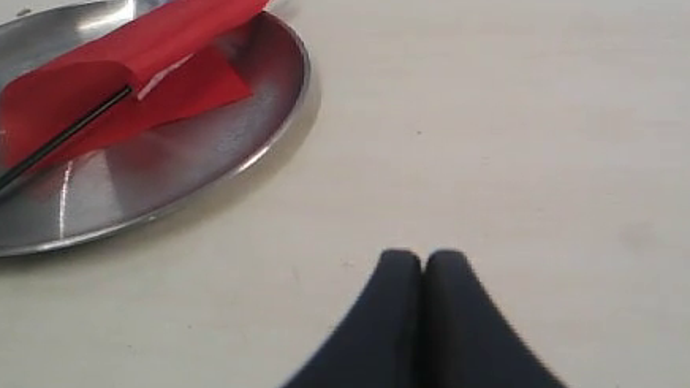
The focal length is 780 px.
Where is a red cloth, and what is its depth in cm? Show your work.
Pixel: (162, 54)
Opposite edges: (128, 24), (162, 122)
Span in the image = sqrt((162 - 128)**2 + (122 - 24)**2) = 104 px
Actual span ~ 6.8 cm
Depth = focal length * actual span / span in the image = 780 * 6.8 / 104 = 51.0 cm
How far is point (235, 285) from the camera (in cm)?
36.4
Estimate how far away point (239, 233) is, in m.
0.39
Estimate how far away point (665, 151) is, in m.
0.42
